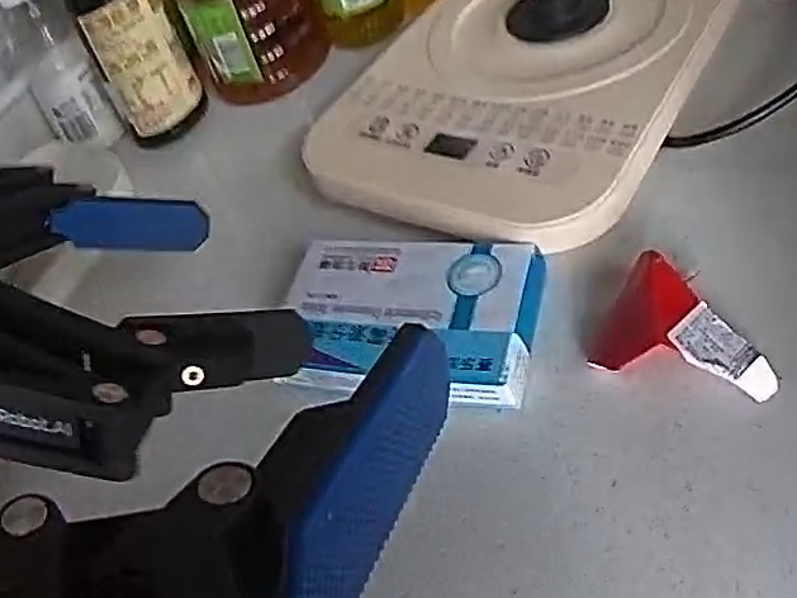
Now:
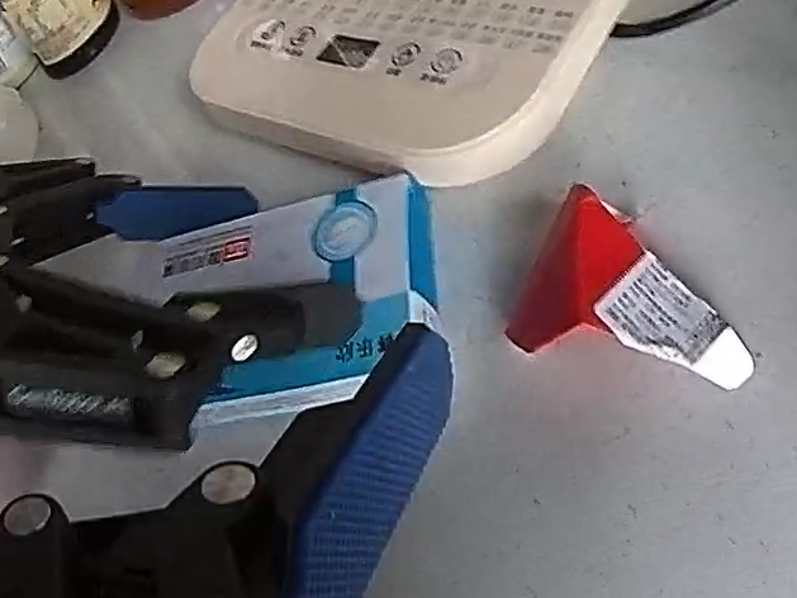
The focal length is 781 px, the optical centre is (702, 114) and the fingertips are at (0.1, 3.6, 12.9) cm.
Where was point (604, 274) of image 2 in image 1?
[671, 314]
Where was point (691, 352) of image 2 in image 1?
[734, 371]
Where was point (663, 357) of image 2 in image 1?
[714, 373]
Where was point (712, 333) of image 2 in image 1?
[748, 359]
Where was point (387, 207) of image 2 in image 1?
[511, 262]
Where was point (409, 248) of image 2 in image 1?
[523, 296]
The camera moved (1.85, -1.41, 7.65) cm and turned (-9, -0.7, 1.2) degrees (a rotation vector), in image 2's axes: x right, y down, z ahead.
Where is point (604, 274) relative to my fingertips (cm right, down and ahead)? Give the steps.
In image 1: (671, 314)
Lens distortion: small
Without the rotation = (671, 314) rotated by (9, 0.7, -1.2) degrees = (684, 188)
Disparity in y = 188 - 274 = -86 px
Pixels from centre = 188 - 114 = 74 px
Depth = (focal length * move down - pixels from centre * move ahead) / disparity = (781 * (-1.41) - 74 * 7.65) / (-86) = (-1101.21 - 566.1) / (-86) = -1667.31 / (-86) = 19.4 cm
Right of the camera = (x - centre x) * depth / focal length = (604 - 702) * 19.4 / 781 = -2.4 cm
Down from the camera = (y - centre y) * depth / focal length = (274 - 114) * 19.4 / 781 = 4.0 cm
From the fingertips = (right, down, depth) - fingertips = (-2.4, 4.0, 19.4) - (0.1, 3.6, 12.9) = (-2.5, 0.4, 6.5) cm
Between the fingers? no
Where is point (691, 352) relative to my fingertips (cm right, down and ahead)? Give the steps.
In image 1: (734, 371)
Lens distortion: small
Without the rotation = (734, 371) rotated by (9, 0.7, -1.2) degrees = (746, 240)
Disparity in y = 240 - 352 = -112 px
Pixels from centre = 240 - 114 = 126 px
Depth = (focal length * move down - pixels from centre * move ahead) / disparity = (781 * (-1.41) - 126 * 7.65) / (-112) = (-1101.21 - 963.9) / (-112) = -2065.11 / (-112) = 18.4 cm
Right of the camera: about -0.3 cm
Down from the camera: about 5.8 cm
From the fingertips = (right, down, depth) - fingertips = (-0.3, 5.8, 18.4) - (0.1, 3.6, 12.9) = (-0.4, 2.2, 5.5) cm
Between the fingers? no
